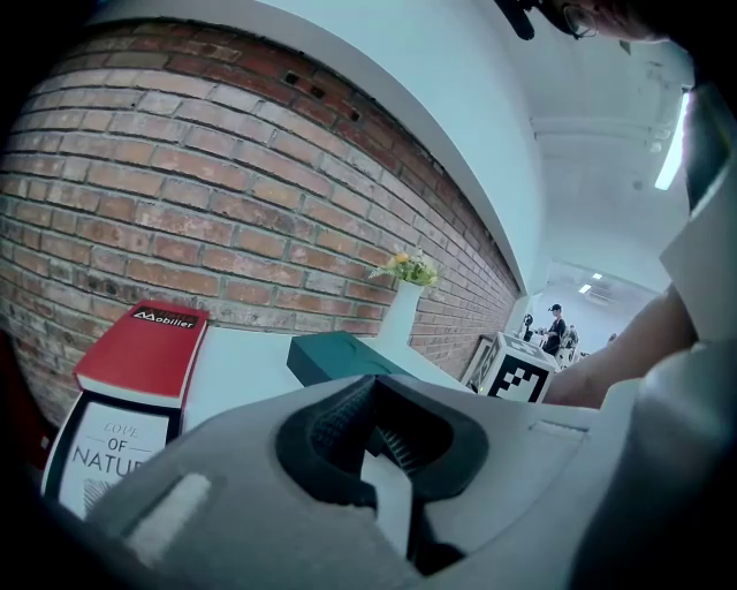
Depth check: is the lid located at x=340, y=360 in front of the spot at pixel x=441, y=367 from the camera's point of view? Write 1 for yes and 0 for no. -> 1
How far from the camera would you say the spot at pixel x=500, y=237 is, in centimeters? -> Maybe 88.3 centimeters.
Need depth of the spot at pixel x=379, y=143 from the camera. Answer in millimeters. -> Looks like 419 millimeters.
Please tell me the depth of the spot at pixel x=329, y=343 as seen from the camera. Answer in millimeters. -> Somewhere near 346 millimeters.
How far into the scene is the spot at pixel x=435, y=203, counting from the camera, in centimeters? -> 61.9 centimeters from the camera.
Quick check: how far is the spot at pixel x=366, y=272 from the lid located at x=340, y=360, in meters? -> Best guess: 0.301 meters.
